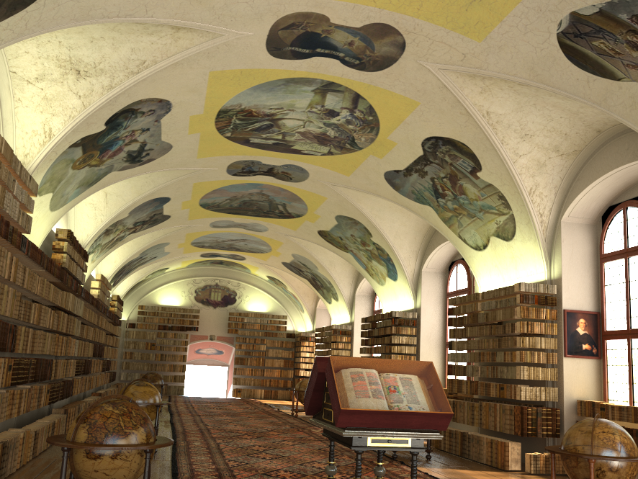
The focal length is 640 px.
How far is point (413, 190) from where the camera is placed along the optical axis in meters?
16.9

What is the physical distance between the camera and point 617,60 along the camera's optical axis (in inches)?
373

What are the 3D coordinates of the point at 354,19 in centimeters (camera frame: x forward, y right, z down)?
(1059, 59, -361)

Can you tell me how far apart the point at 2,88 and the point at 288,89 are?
210 inches

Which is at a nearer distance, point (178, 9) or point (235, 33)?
point (178, 9)

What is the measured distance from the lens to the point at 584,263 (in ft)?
45.2

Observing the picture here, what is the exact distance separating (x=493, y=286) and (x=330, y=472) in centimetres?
967

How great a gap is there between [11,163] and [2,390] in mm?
3947

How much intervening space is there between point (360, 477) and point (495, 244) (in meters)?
9.97

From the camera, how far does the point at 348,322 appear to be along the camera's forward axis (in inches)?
1149

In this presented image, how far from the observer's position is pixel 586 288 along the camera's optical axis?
44.9ft

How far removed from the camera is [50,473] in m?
9.88

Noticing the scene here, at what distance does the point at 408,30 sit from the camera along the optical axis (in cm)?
1071

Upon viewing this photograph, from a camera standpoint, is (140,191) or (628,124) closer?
(628,124)

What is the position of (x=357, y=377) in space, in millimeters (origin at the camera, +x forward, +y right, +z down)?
(6971, 423, 1509)

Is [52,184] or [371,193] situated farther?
[371,193]

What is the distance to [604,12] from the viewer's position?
8.87 m

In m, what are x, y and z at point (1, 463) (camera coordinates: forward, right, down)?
(8.87, -4.45, 3.14)

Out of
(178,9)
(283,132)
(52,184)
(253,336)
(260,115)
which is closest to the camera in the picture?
(178,9)

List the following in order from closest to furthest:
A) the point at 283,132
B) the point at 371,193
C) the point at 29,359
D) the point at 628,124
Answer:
1. the point at 628,124
2. the point at 29,359
3. the point at 283,132
4. the point at 371,193

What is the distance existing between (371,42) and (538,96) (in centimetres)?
321

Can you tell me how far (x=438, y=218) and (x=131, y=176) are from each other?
817cm

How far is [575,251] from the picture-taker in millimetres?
13785
